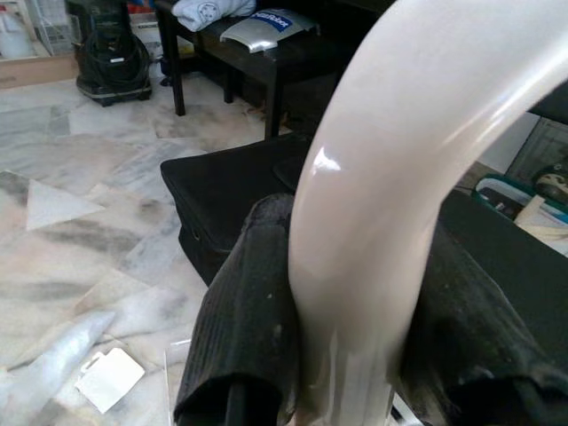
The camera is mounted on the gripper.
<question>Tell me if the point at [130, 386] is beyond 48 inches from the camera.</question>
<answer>No</answer>
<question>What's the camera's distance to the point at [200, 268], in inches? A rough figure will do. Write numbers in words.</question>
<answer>Thirty-five inches</answer>
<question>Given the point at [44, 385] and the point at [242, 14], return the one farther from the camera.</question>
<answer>The point at [242, 14]</answer>
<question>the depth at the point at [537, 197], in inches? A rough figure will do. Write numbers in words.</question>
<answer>Thirty-six inches</answer>
